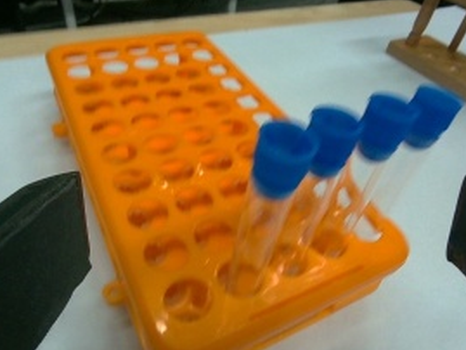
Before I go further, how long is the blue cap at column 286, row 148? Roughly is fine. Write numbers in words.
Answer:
two centimetres
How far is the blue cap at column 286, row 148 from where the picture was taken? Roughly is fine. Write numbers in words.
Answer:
ten centimetres
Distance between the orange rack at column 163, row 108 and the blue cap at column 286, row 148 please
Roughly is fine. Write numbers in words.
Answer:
fourteen centimetres
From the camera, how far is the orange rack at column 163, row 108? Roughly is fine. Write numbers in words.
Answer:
twenty-three centimetres
